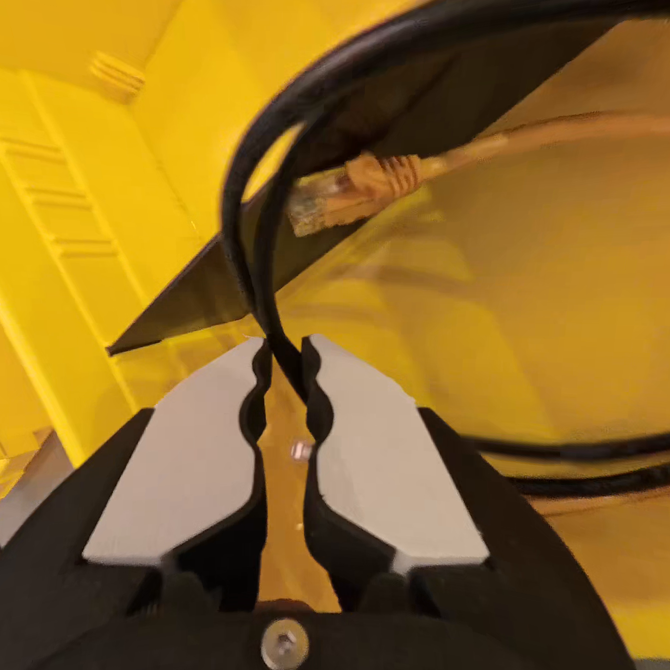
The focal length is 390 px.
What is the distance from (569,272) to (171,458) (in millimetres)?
136

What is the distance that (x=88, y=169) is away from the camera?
0.562 ft

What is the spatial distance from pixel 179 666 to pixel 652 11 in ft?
0.332

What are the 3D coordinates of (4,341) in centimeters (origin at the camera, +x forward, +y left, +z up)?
(32.3, 30.4, -0.7)

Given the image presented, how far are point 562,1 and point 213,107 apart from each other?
0.168m

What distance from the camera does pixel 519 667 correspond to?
0.046 metres

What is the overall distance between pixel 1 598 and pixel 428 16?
4.16 inches

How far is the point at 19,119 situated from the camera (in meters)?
0.157

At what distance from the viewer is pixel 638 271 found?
136 mm

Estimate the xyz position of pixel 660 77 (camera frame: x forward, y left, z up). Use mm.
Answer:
(128, -87, 69)

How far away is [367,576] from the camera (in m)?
0.065

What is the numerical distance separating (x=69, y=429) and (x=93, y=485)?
0.211 feet

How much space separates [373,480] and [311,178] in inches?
2.91

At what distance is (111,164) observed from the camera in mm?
183

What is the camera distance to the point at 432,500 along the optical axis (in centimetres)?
7.2

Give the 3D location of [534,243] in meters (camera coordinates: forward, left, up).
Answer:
(0.146, -0.065, 0.029)

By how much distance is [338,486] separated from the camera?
0.237 ft

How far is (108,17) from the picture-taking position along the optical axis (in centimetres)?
17.2
